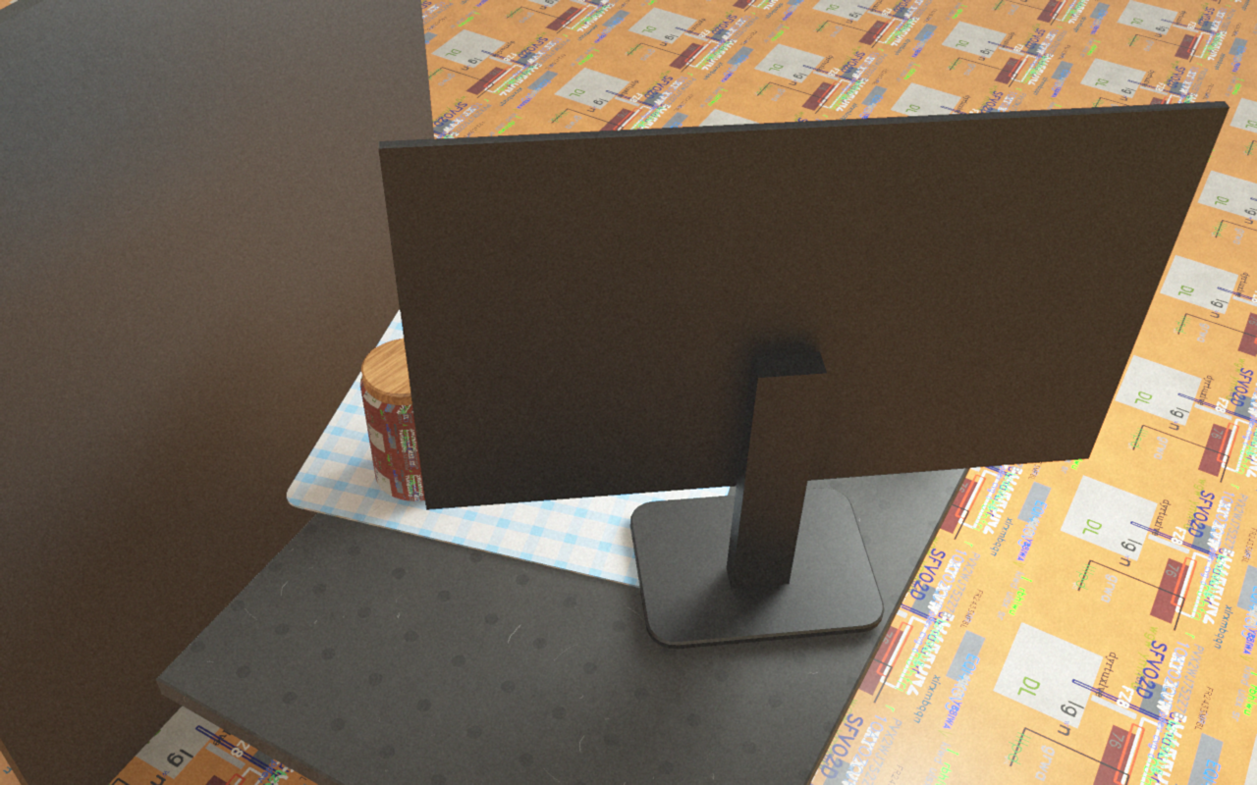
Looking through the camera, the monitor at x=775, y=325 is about 1.0 metres away.
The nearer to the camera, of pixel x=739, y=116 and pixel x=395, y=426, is pixel x=395, y=426.
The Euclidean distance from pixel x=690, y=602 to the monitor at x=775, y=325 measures 0.3 metres.
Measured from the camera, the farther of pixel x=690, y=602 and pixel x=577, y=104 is pixel x=577, y=104.
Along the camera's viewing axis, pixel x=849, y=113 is 3.0 metres out.
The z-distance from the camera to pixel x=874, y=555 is 1.2 metres.
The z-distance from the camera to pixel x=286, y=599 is 1.2 metres.
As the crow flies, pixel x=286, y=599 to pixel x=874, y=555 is 0.6 metres.
